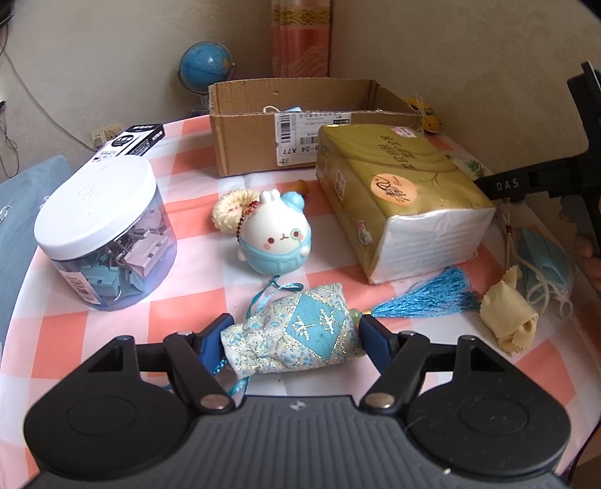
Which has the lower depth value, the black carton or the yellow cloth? The yellow cloth.
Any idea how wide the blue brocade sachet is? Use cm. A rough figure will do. Roughly 4 centimetres.
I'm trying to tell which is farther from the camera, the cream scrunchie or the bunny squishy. The cream scrunchie.
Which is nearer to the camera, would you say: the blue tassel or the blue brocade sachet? The blue brocade sachet.
